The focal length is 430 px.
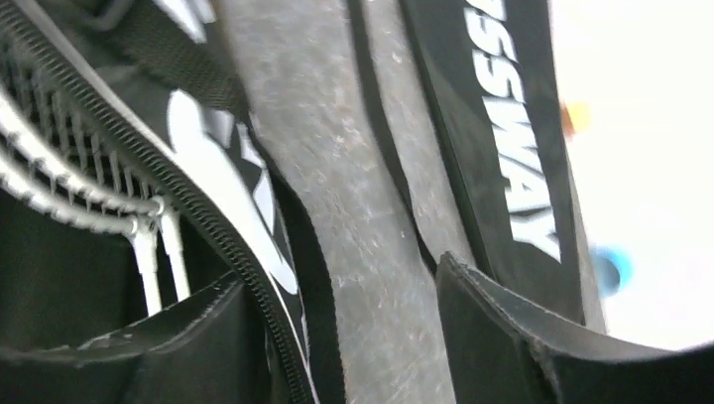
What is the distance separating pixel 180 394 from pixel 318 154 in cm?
28.9

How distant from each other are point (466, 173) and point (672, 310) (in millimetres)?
248

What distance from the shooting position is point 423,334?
1.194 feet

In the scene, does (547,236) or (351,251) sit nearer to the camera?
(351,251)

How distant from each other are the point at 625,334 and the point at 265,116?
0.43m

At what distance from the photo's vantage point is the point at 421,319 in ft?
1.20

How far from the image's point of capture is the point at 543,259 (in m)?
0.39

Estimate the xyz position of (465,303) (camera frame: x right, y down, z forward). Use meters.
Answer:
(0.029, 0.027, 0.114)

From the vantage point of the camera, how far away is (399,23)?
0.40 meters

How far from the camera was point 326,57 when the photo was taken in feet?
1.22

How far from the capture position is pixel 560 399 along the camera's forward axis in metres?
0.06

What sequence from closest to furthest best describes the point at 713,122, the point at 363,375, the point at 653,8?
the point at 363,375 → the point at 713,122 → the point at 653,8

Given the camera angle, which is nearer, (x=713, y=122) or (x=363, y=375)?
(x=363, y=375)

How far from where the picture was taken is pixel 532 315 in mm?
90

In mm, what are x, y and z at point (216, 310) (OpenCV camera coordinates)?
(-31, 24, 95)

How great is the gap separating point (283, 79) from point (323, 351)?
0.22 meters

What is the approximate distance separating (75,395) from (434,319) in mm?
345

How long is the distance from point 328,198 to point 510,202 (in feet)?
0.55

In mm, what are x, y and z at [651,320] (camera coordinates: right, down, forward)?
(301, 121, 430)

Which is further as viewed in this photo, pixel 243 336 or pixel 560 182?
pixel 560 182

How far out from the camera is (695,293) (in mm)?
391

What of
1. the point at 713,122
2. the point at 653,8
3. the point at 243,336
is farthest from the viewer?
the point at 653,8

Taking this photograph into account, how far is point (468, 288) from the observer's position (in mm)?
111
